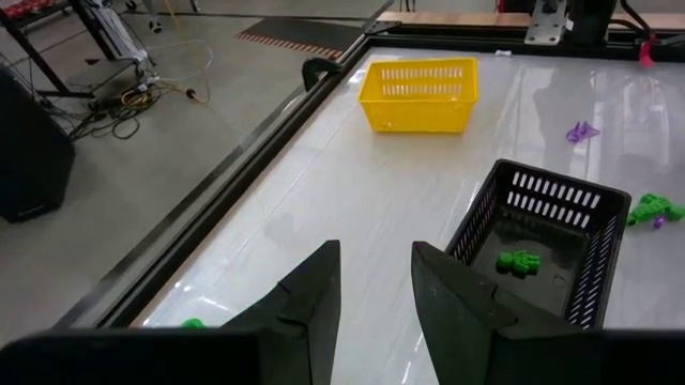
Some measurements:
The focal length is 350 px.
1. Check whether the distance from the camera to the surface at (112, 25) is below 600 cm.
Yes
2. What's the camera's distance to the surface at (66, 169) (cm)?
207.2 cm
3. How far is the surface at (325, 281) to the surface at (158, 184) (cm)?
205.7 cm
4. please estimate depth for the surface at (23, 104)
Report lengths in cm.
194.3 cm
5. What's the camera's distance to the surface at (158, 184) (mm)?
1868 mm
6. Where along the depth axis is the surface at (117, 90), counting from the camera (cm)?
267.7 cm
